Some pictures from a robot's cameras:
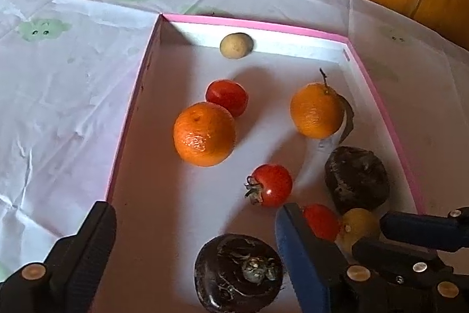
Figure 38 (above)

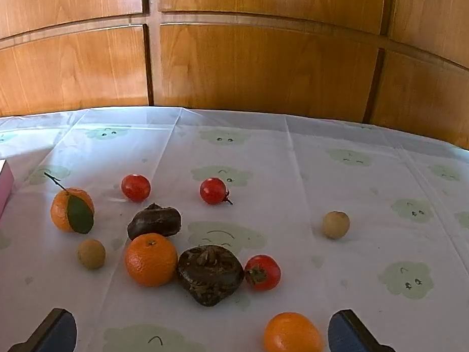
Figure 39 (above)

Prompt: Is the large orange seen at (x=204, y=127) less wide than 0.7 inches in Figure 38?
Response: no

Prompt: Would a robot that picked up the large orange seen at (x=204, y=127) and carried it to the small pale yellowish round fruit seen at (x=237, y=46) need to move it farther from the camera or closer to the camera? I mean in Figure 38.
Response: farther

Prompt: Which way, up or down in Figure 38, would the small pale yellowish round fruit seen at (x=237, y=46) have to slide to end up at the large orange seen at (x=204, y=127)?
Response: down

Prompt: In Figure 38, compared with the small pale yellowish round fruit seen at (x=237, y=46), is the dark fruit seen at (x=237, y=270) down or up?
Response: down

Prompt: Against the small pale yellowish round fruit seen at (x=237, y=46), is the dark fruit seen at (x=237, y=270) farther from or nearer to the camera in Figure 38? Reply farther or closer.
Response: closer

